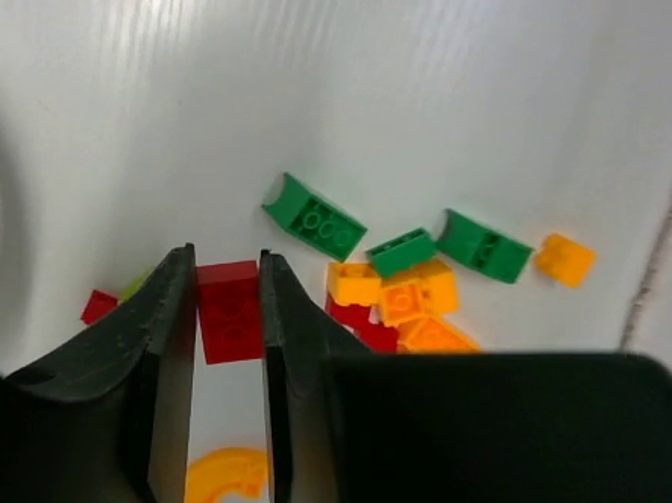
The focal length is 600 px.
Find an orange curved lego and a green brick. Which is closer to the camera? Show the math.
Orange curved lego: pixel (225, 471), depth ≈ 23.4 cm
Green brick: pixel (308, 217), depth ≈ 20.4 cm
Compare the depths: 20.4 < 23.4
Answer: green brick
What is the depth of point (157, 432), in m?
0.089
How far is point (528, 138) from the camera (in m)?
0.220
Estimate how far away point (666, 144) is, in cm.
22.6
